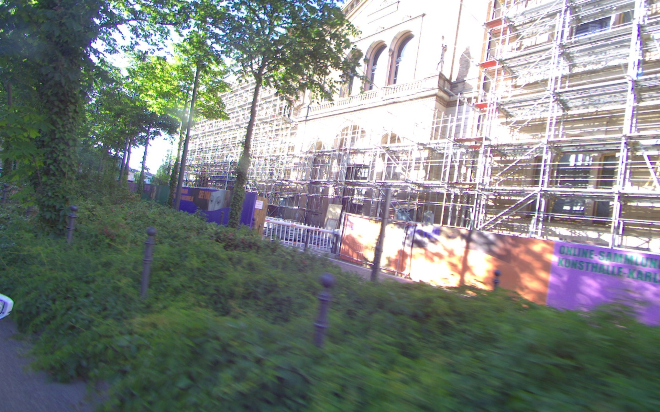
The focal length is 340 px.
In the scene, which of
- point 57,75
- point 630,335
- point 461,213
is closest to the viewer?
point 57,75

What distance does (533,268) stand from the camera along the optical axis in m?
9.68

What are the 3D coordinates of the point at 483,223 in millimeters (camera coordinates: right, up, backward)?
(7383, -371, -16430)

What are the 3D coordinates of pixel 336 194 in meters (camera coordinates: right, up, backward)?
(0.37, 1.53, -26.19)

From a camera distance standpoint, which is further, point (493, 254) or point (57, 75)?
point (493, 254)

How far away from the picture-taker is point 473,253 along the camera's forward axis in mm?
10917

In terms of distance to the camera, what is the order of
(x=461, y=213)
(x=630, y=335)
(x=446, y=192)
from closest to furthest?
(x=630, y=335) < (x=446, y=192) < (x=461, y=213)

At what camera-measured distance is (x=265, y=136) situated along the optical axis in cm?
3685

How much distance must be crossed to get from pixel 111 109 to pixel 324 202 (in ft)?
47.3

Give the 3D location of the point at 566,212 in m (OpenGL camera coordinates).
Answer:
(11.10, 0.14, -16.03)

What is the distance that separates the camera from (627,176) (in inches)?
549

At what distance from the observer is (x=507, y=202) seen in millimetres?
17569

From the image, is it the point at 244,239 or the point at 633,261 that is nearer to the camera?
the point at 244,239

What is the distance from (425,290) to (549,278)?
3346mm

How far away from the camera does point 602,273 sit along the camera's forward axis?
8.62m

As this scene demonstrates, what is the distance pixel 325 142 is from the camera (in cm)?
2626

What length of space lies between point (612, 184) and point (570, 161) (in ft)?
6.57

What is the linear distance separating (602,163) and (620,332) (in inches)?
388

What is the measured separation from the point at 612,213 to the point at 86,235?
18.2 m

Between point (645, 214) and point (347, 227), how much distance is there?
12020mm

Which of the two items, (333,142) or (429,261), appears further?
(333,142)

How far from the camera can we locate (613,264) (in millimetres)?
8485

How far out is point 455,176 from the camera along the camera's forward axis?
1644cm
